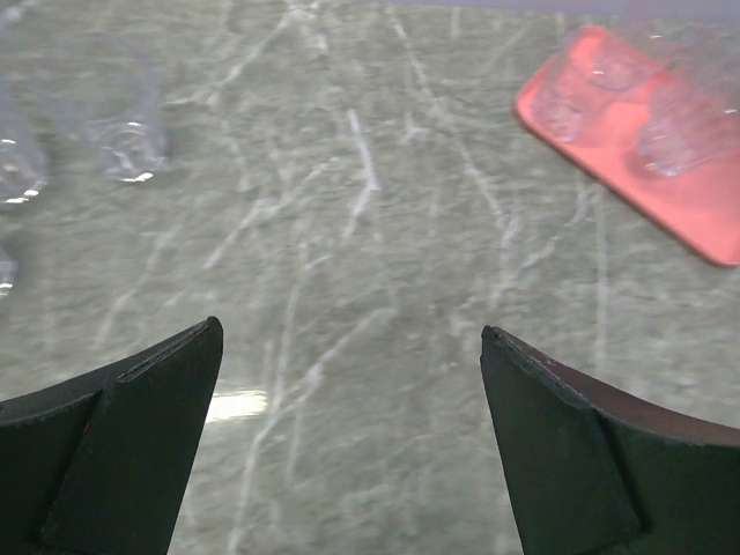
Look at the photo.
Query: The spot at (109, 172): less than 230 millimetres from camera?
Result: Nope
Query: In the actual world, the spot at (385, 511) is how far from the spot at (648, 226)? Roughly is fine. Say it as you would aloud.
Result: Four hundred seven millimetres
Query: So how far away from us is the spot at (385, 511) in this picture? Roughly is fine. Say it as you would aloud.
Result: Three hundred forty-two millimetres
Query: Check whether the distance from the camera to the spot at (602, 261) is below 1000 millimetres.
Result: Yep
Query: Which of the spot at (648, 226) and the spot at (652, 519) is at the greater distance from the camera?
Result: The spot at (648, 226)
